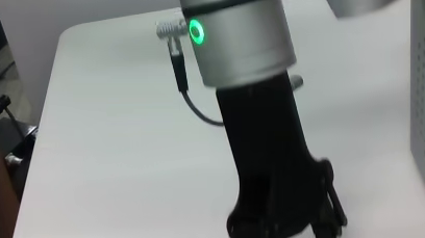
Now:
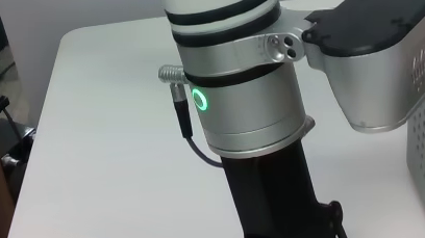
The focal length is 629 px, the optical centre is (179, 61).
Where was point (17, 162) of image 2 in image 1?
[20, 161]
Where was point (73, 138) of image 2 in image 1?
[75, 135]
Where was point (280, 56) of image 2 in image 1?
moved
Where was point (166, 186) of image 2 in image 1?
[169, 180]
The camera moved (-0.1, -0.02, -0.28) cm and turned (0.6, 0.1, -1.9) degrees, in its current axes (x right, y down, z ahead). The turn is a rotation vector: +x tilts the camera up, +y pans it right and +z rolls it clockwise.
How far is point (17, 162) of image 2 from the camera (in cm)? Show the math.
Match in image 1: (20, 161)
Lens distortion: small
Corrected for the turn = (20, 161) rotated by (-0.6, -0.1, 1.9) degrees = (15, 162)
Disparity in x = 15 - 17 = -2 px, too small to triangulate
Depth ≈ 161.0 cm
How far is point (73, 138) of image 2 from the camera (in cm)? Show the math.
Match in image 1: (75, 135)
Lens distortion: small
Corrected for the turn = (75, 135) rotated by (-0.6, -0.1, 1.9) degrees = (71, 138)
Disparity in x = 71 - 73 = -2 px, too small to triangulate
Depth ≈ 63.3 cm
